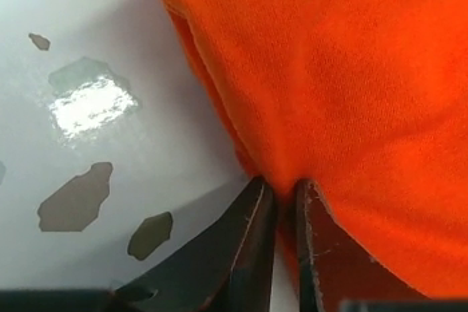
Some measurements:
To line up with the orange cloth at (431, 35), the gripper must shift right.
